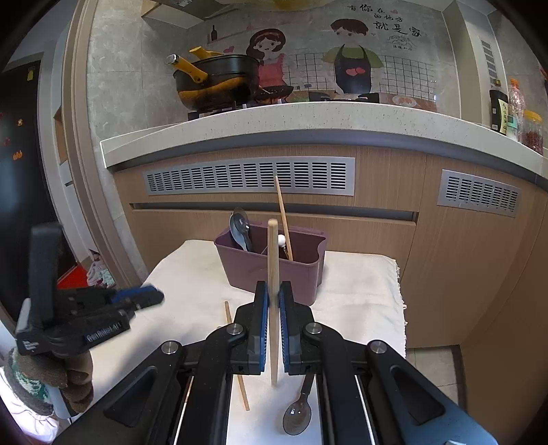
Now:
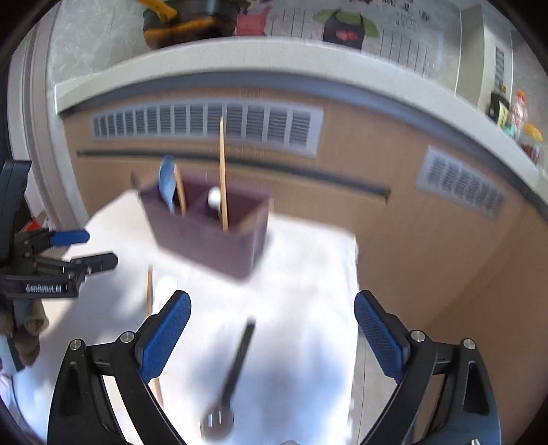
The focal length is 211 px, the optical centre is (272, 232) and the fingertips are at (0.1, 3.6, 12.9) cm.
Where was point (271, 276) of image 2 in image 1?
[331, 297]
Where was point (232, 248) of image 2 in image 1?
[301, 276]
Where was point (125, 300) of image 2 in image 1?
[206, 329]
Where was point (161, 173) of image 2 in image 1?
[231, 220]
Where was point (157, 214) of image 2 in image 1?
[229, 255]
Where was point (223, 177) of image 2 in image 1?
[285, 219]
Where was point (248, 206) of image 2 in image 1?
[311, 240]
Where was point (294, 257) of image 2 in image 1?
[347, 280]
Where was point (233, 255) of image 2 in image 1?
[301, 282]
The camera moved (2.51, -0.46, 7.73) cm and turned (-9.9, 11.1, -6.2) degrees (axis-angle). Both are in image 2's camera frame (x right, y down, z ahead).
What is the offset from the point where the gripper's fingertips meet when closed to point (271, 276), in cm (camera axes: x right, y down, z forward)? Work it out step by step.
Same point in image 1: (331, 297)
Lens distortion: too large to triangulate
Depth by eye ≈ 30.6 cm
Right of the camera = (x - centre x) · depth / focal length = (271 - 272) · 30.6 / 211 = -0.1 cm
Down from the camera = (y - centre y) · depth / focal length = (276 - 232) · 30.6 / 211 = 6.4 cm
From the fingertips = (right, down, depth) - fingertips = (-0.1, 6.4, 30.6) - (0.1, 3.6, 12.9) = (-0.2, 2.8, 17.7) cm
Between the fingers? no
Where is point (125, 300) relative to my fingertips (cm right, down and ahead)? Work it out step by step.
Same point in image 1: (206, 329)
Lens distortion: too large to triangulate
Depth by eye ≈ 23.7 cm
Right of the camera ≈ -21.2 cm
Down from the camera ≈ 9.7 cm
From the fingertips = (right, down, depth) - fingertips = (-21.2, 9.7, 23.7) - (0.1, 3.6, 12.9) = (-21.3, 6.1, 10.8) cm
Between the fingers? no
